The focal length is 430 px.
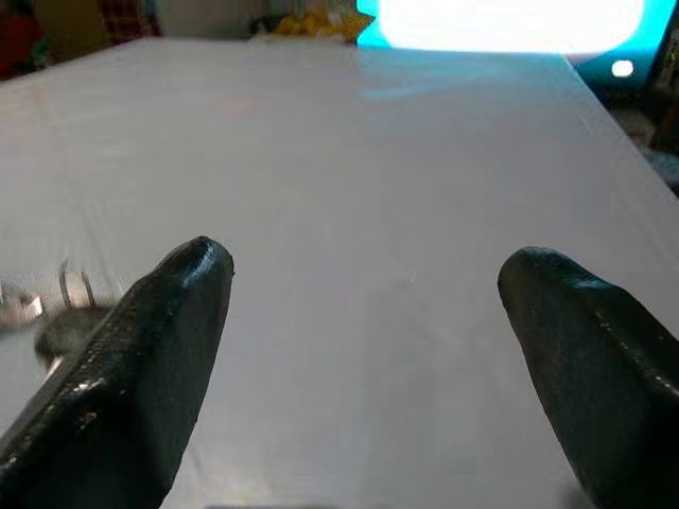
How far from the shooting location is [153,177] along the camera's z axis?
14.23 inches

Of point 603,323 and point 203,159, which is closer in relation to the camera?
point 603,323

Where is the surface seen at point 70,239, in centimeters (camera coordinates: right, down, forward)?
(-17.9, -0.9, 28.5)

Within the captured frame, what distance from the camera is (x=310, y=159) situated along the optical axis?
387 millimetres

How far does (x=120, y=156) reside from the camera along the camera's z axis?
40.2cm

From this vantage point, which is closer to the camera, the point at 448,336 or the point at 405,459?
the point at 405,459

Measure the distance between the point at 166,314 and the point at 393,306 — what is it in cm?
16.8

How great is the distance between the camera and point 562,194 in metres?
0.326

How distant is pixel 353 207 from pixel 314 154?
10.7 centimetres

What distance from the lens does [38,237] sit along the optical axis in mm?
287

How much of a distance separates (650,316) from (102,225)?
1.038 feet

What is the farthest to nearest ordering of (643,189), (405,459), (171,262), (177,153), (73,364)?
(177,153), (643,189), (405,459), (171,262), (73,364)

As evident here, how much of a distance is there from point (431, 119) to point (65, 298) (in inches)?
15.14

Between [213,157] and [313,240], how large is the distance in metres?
0.173

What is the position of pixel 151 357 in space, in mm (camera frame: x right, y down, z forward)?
(-27, 15, 62)

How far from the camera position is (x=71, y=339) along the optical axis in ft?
0.681

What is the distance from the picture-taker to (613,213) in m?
0.304

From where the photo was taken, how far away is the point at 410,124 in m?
0.458

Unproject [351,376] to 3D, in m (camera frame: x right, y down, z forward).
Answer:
(0.006, 0.055, 0.190)

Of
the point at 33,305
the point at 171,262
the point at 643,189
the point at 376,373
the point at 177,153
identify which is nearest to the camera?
the point at 171,262

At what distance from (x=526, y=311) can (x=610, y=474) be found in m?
0.033

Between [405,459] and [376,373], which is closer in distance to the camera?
[405,459]

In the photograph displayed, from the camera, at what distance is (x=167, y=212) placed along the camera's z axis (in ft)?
1.023
